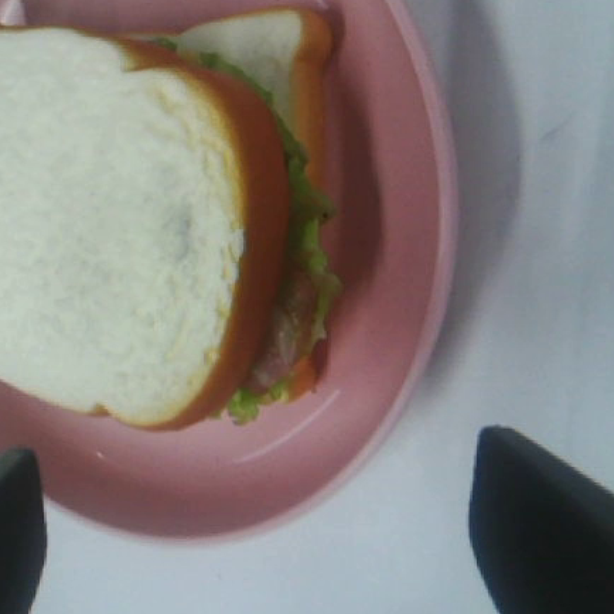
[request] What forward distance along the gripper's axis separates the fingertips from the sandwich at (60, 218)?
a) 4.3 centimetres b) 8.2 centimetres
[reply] b
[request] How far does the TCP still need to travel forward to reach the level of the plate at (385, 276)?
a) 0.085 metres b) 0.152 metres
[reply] a
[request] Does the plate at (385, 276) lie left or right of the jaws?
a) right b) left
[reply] a
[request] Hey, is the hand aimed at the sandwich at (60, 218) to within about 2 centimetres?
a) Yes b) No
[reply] b
